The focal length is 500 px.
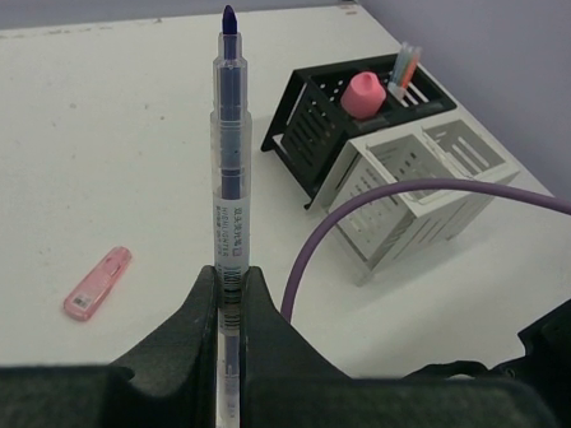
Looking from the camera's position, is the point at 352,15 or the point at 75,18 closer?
the point at 75,18

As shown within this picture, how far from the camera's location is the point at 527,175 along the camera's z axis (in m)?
0.82

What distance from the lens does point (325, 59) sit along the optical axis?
837mm

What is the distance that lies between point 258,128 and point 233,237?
55.6cm

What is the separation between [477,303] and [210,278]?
548 millimetres

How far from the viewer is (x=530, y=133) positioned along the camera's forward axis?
849 millimetres

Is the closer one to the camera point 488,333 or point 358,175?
point 358,175

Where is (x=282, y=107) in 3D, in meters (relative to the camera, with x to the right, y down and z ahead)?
(-0.004, -0.128, 0.599)

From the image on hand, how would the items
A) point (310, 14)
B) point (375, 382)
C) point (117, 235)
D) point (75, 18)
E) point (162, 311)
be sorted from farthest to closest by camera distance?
point (310, 14)
point (75, 18)
point (117, 235)
point (162, 311)
point (375, 382)

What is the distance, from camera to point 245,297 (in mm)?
116

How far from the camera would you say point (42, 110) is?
571 millimetres

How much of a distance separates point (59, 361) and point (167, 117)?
0.34 m

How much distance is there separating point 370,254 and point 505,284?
21.4cm

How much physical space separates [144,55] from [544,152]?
0.66 m

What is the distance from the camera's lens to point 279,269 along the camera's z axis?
1.784 ft

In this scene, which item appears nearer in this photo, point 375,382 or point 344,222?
point 375,382

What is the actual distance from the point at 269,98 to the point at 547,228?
1.476 feet

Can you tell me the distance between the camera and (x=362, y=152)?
0.51 meters

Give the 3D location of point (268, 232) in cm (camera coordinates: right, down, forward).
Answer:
(-2.0, 2.1, 57.1)

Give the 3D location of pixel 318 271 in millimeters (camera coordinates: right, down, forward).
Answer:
(36, 65, 560)

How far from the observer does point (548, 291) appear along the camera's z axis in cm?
66.4

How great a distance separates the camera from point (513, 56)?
2.761ft

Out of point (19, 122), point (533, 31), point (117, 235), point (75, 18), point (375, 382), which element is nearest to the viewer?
point (375, 382)
